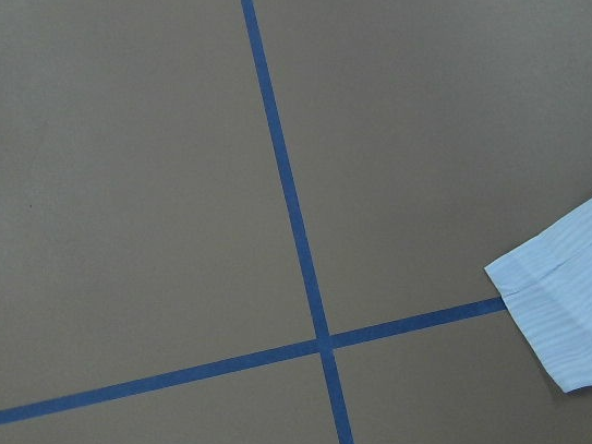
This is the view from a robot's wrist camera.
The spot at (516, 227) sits 380 mm from the camera.
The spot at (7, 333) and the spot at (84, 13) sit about 283 mm from each other.
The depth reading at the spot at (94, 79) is 442 mm.
